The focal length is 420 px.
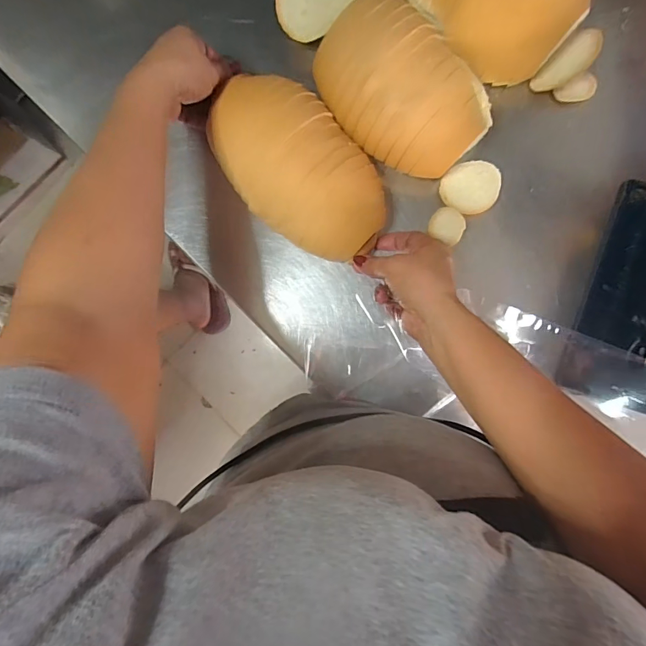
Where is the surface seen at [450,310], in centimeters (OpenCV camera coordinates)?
(9.7, -1.0, 32.5)

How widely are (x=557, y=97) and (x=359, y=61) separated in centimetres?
20.8

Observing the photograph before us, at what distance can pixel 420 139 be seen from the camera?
0.388 meters

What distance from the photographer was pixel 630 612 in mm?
172

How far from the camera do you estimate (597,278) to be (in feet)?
1.398

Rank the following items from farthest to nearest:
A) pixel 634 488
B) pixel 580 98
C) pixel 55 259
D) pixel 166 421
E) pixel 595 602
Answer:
pixel 166 421 > pixel 580 98 > pixel 55 259 > pixel 634 488 > pixel 595 602

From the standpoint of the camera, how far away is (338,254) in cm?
41.2

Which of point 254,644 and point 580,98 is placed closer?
point 254,644

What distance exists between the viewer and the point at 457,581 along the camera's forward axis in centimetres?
17.5

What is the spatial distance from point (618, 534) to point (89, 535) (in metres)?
0.256

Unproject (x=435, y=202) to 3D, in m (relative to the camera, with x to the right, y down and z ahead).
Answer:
(0.116, -0.124, 0.443)

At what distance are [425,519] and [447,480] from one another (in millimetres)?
84

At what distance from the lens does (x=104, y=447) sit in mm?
192

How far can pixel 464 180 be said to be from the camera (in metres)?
0.429

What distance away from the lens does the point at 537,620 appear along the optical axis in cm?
16.8

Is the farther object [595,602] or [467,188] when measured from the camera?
[467,188]

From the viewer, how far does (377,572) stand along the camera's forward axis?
178mm

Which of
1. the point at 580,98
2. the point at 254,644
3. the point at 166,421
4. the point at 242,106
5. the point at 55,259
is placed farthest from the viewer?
the point at 166,421

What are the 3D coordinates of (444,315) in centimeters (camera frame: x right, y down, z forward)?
(9.3, -0.5, 32.6)

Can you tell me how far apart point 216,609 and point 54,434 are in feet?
0.317

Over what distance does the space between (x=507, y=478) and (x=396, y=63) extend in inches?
13.26

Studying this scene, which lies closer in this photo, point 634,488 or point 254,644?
point 254,644

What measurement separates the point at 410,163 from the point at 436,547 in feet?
1.105
